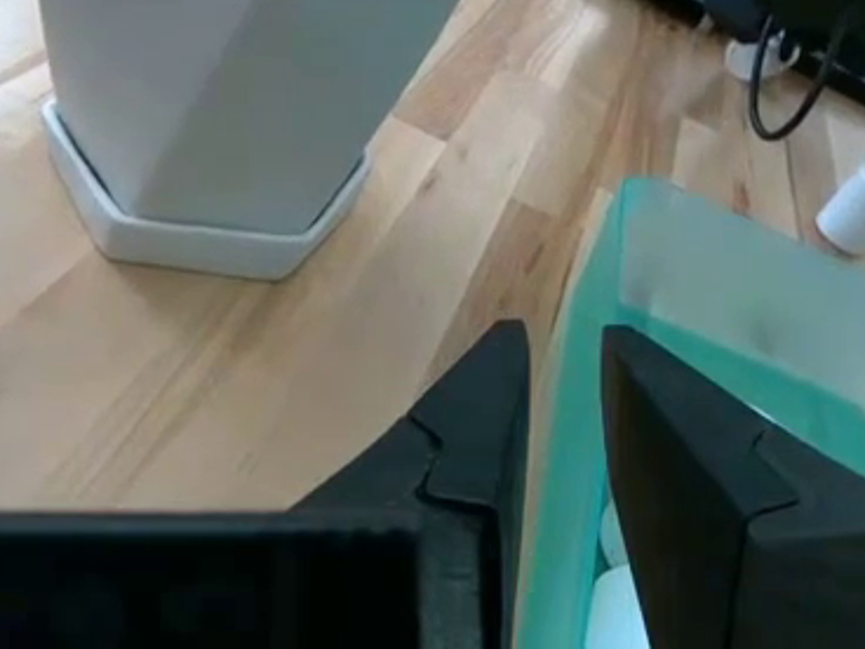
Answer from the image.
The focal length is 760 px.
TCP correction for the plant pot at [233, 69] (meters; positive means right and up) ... (-0.09, +0.02)
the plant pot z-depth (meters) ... 0.23
